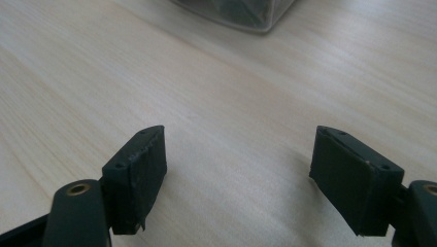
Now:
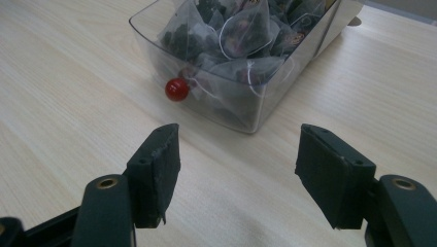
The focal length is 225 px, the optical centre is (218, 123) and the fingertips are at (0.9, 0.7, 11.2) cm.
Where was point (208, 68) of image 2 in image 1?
out of view
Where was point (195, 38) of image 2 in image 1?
out of view
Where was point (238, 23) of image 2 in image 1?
out of view
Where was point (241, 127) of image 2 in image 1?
[252, 25]
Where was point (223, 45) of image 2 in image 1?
out of view
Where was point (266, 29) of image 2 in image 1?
out of view
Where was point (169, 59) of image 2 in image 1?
out of view
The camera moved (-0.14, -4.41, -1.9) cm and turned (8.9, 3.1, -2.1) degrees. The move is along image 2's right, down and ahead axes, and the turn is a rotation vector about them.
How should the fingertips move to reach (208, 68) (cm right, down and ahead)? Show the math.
Match in image 1: out of view, so can't triangulate
Depth by eye ~ 15.5 cm
Right of the camera = (x - centre x) * depth / focal length = (208 - 218) * 15.5 / 225 = -0.7 cm
Down from the camera = (y - centre y) * depth / focal length = (68 - 123) * 15.5 / 225 = -3.8 cm
Offset = (right, down, depth) - fingertips = (-0.7, -3.8, 15.5) - (0.9, 0.7, 11.2) = (-1.6, -4.5, 4.3) cm
Between the fingers? no
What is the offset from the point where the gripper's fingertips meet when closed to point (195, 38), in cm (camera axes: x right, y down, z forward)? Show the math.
Match in image 1: out of view, so can't triangulate
Depth by eye ~ 18.1 cm
Right of the camera = (x - centre x) * depth / focal length = (195 - 218) * 18.1 / 225 = -1.9 cm
Down from the camera = (y - centre y) * depth / focal length = (38 - 123) * 18.1 / 225 = -6.8 cm
Offset = (right, down, depth) - fingertips = (-1.9, -6.8, 18.1) - (0.9, 0.7, 11.2) = (-2.8, -7.5, 6.9) cm
Between the fingers? no
